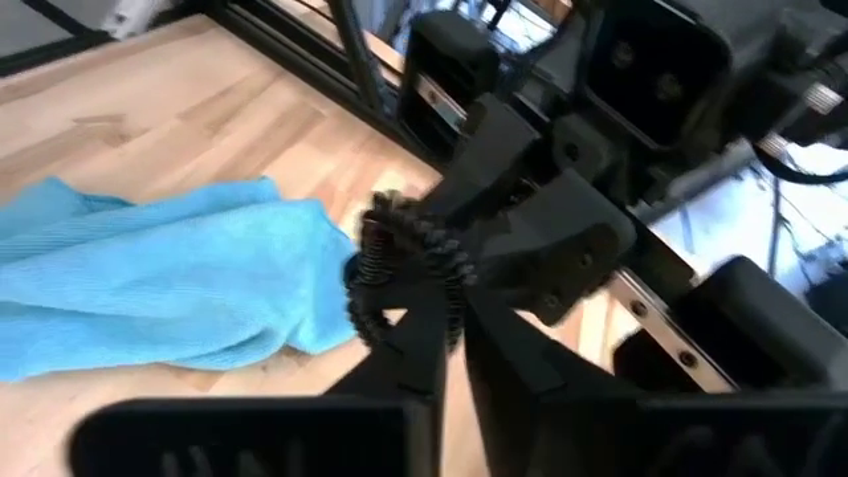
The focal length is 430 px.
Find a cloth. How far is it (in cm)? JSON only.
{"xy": [190, 280], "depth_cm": 25.4}
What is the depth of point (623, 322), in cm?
49.0
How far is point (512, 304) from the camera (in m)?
0.159
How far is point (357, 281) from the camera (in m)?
0.126
